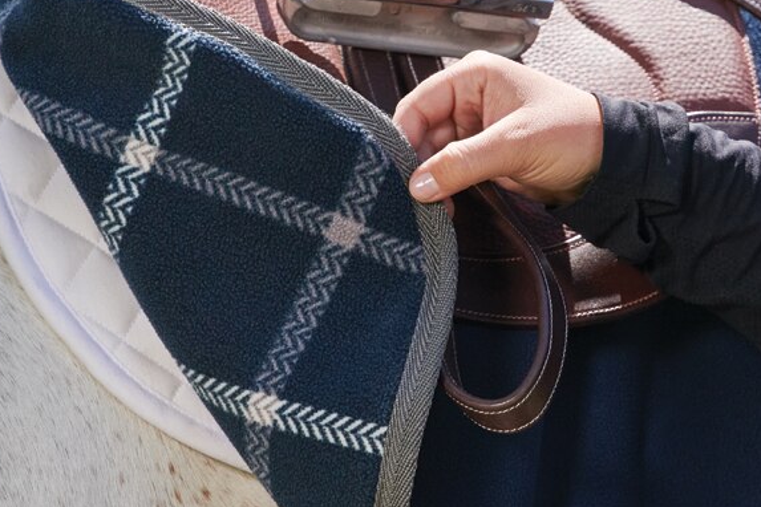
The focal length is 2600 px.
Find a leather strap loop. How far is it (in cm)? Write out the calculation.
Location: (546, 335)
Edge pixels: (505, 191), (505, 434)
Apparent span = 434 - 191 = 243 px
Physical span ~ 12.5 cm
Distance = focal length * physical span / apparent span = 2600 * 12.5 / 243 = 133.7 cm
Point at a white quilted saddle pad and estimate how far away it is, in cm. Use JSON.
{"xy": [48, 195], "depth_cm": 138.7}
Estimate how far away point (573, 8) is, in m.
1.461
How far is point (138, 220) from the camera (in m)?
1.343
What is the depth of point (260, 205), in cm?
134.5
